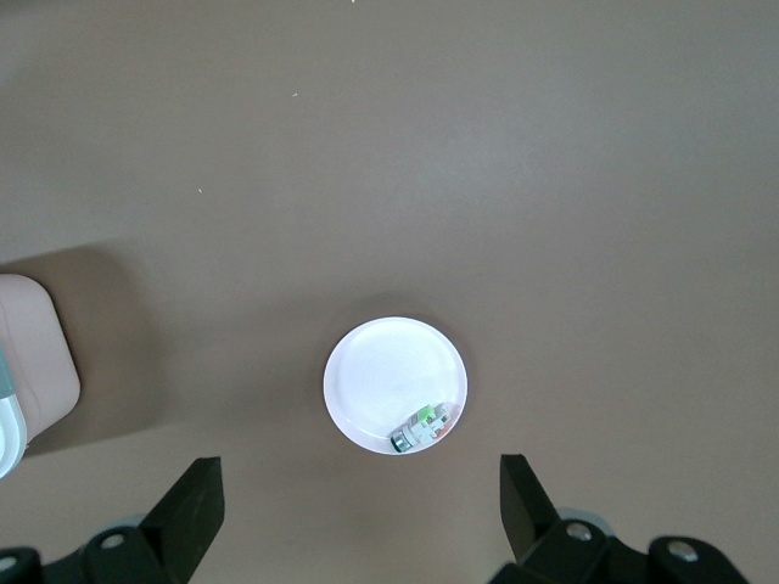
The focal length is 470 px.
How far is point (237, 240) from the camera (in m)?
0.596
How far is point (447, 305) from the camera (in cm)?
60.4
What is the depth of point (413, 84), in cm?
56.4
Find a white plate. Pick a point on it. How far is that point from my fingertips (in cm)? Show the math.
Where the fingertips would meet: pixel (361, 465), depth ≈ 16.4 cm
White plate: pixel (393, 368), depth ≈ 61.2 cm
Ahead = object depth - fingertip depth = 61.2 - 16.4 = 44.8 cm
Right of the fingertips ≈ 1.3 cm
Down from the fingertips ≈ 3.6 cm
Distance = √(ahead² + right² + down²) = √(44.8² + 1.3² + 3.6²) = 45.0 cm
